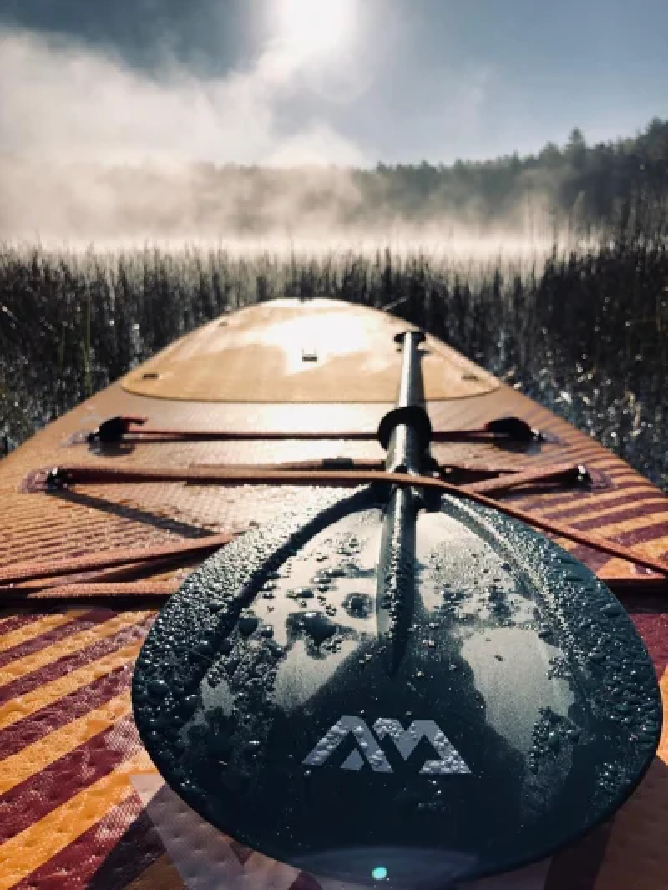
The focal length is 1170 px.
the black paddle blade seen at (399, 695) distance from lens ... 47.0 centimetres
the white logo on paddle blade seen at (376, 752) depth estimate ... 44.8 centimetres
the spot at pixel (296, 695) depth value ... 47.1 centimetres
camera range to the spot at pixel (89, 717) ... 50.7 centimetres
true distance the spot at pixel (147, 693) to the black paddle blade seen at (399, 695) ... 10.1 centimetres
the spot at pixel (643, 688) depth from viewpoint ... 46.9 centimetres
